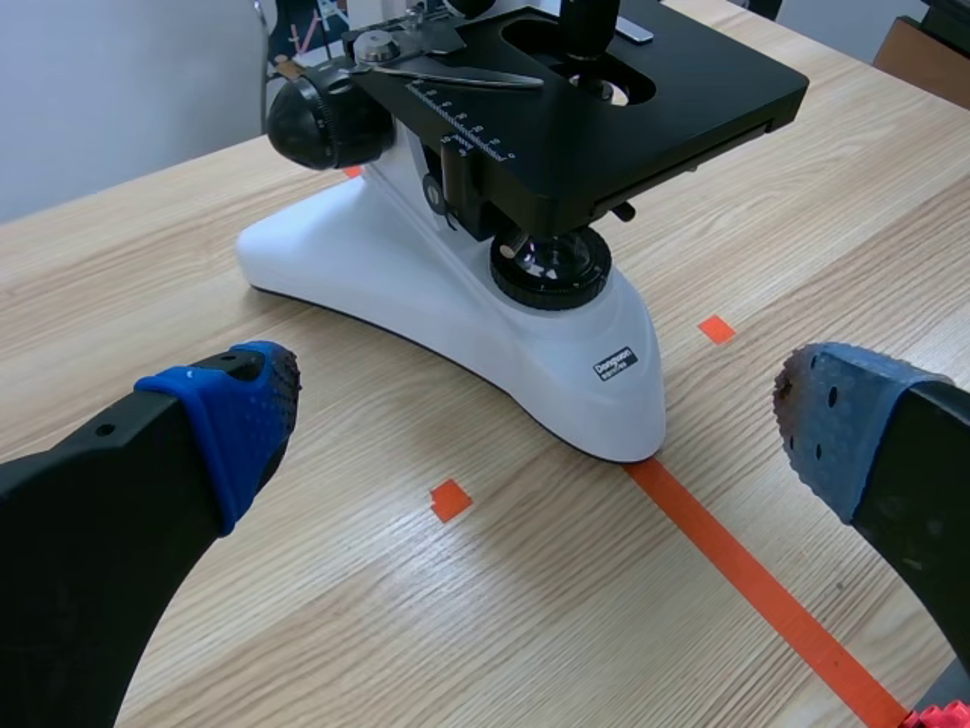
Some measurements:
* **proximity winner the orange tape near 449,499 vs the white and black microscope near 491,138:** the white and black microscope
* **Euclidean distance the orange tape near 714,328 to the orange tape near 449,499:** 8.6 inches
